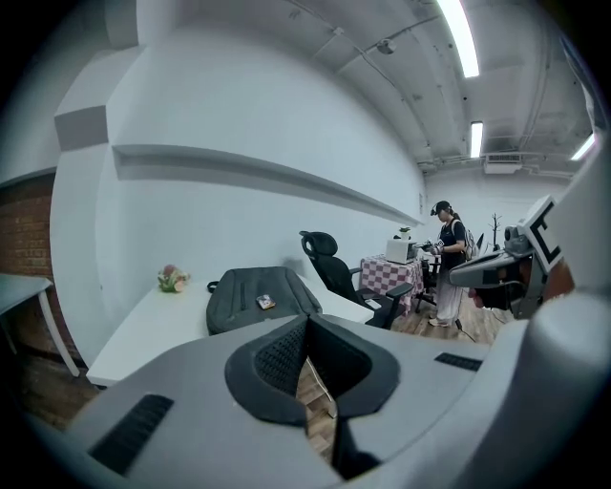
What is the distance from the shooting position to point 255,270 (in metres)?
0.60

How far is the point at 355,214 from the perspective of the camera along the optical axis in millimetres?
1631

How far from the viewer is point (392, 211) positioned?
2221 mm

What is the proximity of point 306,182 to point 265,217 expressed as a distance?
48.4cm

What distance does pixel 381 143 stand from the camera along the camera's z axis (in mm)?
1725

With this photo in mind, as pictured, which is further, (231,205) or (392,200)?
(392,200)

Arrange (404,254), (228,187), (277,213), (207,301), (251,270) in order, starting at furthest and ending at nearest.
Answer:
(404,254) > (277,213) > (228,187) > (251,270) > (207,301)

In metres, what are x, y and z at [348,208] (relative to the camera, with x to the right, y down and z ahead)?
(0.470, -0.395, 1.553)

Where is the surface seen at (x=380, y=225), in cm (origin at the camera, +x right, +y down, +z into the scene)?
(111.3, -27.5, 203.6)

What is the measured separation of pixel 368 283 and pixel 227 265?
1.55 m

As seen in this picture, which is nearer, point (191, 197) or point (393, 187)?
point (191, 197)

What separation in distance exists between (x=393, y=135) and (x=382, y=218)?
1.68 meters

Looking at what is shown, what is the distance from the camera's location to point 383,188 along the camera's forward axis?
175.1 cm

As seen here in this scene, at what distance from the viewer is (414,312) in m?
1.65

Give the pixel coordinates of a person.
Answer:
(449, 257)

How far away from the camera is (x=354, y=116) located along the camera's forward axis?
1331 millimetres

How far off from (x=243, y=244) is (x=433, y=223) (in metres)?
4.90

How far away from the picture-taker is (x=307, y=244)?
92.8cm
